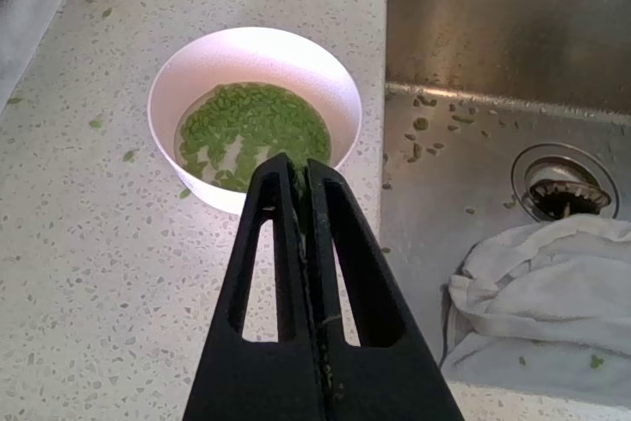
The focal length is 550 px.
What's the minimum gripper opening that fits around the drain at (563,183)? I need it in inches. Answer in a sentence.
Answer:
The span of the drain at (563,183) from edge to edge is 4.5 in.
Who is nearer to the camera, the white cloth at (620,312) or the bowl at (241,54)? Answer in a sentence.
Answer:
Between the white cloth at (620,312) and the bowl at (241,54), the one closer to the camera is the bowl.
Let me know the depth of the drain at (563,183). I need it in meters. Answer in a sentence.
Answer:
From where the picture was taken, the drain at (563,183) is about 0.604 m away.
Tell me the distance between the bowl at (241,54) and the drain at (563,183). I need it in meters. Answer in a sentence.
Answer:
The direct distance between the bowl at (241,54) and the drain at (563,183) works out to 0.448 m.
